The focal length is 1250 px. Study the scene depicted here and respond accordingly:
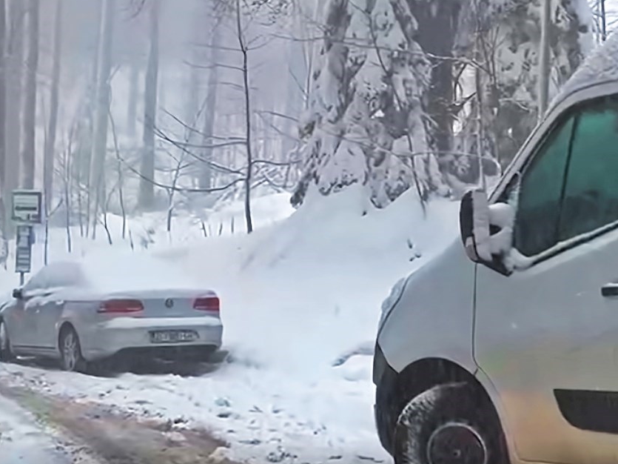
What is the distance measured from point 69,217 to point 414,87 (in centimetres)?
306

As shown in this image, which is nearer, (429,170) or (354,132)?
(429,170)

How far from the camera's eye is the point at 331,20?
10926 millimetres

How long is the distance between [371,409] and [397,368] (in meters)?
1.39

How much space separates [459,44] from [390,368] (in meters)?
4.56

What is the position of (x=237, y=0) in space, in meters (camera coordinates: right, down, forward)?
(-0.51, -1.66, 8.95)

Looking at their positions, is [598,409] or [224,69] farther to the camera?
[224,69]

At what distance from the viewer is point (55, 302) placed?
9960 mm

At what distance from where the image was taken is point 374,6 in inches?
404

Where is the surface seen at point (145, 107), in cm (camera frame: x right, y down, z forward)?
(-116, -89, 888)

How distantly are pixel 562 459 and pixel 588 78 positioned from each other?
137cm

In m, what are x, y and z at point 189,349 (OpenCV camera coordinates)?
(-0.89, 0.88, 9.40)

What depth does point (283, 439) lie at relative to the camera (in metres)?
6.00

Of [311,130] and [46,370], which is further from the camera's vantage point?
[311,130]

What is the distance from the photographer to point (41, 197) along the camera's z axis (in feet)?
29.8

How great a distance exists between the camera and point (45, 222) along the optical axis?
29.5 ft

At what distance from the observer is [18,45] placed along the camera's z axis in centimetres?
756

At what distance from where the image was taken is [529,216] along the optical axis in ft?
15.6

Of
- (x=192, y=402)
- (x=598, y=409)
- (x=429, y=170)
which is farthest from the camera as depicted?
(x=429, y=170)

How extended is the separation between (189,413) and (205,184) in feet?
13.7

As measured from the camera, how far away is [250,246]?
32.0 feet

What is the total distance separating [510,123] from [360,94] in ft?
9.74

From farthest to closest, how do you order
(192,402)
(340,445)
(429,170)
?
1. (429,170)
2. (192,402)
3. (340,445)
